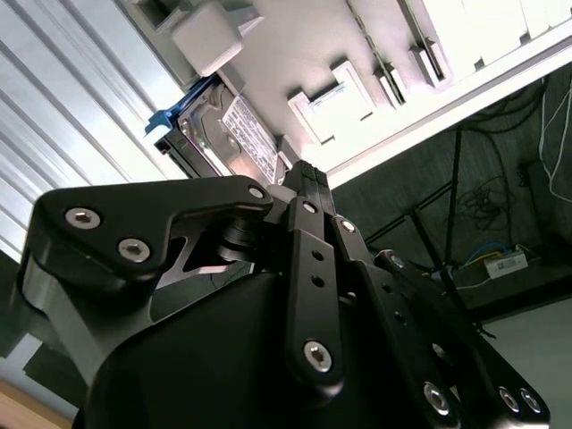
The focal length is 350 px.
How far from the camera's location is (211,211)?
9.6 cm

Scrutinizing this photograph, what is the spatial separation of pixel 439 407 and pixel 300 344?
0.028 m

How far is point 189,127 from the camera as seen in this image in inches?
8.11

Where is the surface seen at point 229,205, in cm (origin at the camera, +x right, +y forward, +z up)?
(-1.6, 10.1, 0.2)

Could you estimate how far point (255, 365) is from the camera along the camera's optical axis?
6.6 cm

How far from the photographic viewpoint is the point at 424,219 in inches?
52.25

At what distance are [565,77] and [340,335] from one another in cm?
139.3

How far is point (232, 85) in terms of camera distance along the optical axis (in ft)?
0.952

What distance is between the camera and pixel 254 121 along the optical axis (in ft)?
1.027

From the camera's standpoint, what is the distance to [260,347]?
0.230 ft

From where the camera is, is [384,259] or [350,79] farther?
[350,79]

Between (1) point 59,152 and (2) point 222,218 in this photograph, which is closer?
(2) point 222,218

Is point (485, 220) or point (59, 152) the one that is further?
point (485, 220)

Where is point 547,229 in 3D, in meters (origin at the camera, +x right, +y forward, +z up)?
(1.012, 1.346, -0.063)

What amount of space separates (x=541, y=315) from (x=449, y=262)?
2.629ft

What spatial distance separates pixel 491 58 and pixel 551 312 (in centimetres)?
157.6

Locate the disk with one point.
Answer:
[228,134]

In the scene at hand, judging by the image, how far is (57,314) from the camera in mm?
72
